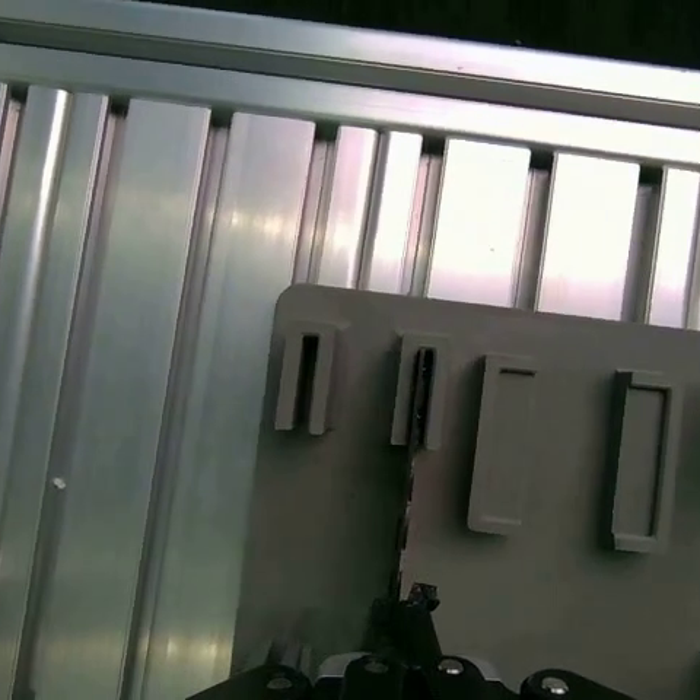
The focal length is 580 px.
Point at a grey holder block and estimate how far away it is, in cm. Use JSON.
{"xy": [648, 400], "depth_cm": 19.0}
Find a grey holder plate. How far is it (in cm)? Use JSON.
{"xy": [613, 528], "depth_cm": 18.9}
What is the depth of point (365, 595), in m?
0.190
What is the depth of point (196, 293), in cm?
20.7
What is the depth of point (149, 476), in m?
0.207
